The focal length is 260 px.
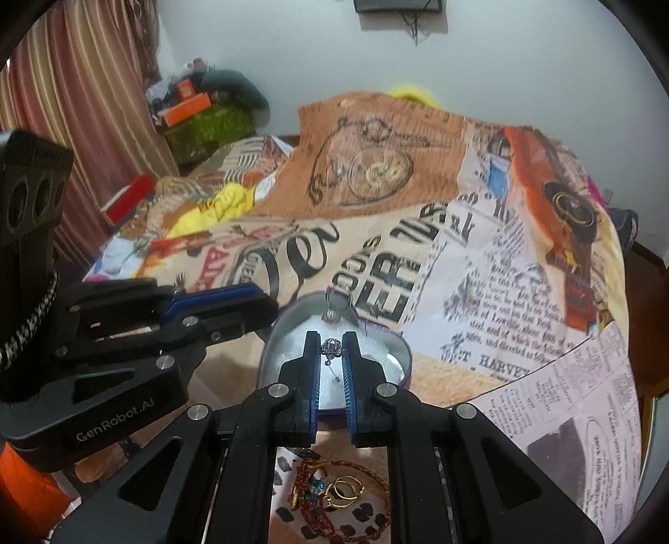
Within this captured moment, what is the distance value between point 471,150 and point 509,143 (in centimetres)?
18.7

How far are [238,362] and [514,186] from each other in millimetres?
541

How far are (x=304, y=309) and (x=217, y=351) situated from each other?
4.02 inches

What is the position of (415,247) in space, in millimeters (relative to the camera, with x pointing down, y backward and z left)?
(-28, -233, -85)

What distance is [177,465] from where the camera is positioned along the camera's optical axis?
0.04 metres

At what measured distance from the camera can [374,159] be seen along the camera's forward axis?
0.47 metres

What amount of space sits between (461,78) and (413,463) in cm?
137.6

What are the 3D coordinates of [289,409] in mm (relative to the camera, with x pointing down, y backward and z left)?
(42, -74, 12)

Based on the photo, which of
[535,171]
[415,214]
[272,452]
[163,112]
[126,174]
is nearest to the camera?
[272,452]

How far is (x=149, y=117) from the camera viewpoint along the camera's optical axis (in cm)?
118.1

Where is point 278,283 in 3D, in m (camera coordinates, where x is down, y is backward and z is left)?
(0.008, -0.273, 0.051)

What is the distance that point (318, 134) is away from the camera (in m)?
0.52

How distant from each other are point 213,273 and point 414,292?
0.706 feet

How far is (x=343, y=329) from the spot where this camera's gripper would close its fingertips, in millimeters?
58

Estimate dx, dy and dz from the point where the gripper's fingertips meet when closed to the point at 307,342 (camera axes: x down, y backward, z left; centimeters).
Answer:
(-0.8, 1.9, 0.9)

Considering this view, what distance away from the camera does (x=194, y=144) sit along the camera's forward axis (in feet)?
4.17

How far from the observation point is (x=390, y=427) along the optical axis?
6.7 centimetres

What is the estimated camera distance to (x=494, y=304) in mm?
189

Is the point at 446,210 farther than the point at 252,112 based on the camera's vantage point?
No

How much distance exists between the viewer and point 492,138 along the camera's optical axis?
0.48 meters

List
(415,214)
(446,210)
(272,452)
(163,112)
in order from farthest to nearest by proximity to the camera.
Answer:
(163,112)
(415,214)
(446,210)
(272,452)

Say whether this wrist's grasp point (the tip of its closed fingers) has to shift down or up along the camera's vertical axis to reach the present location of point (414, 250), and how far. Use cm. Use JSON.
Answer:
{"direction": "up", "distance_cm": 6.0}

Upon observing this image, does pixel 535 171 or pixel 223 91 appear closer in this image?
pixel 535 171

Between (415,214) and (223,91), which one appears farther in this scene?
(223,91)

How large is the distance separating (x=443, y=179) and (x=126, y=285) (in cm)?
42.4

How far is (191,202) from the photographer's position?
0.76 m

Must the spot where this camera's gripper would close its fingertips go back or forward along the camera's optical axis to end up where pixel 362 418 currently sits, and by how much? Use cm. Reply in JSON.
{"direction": "back", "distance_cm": 5.9}
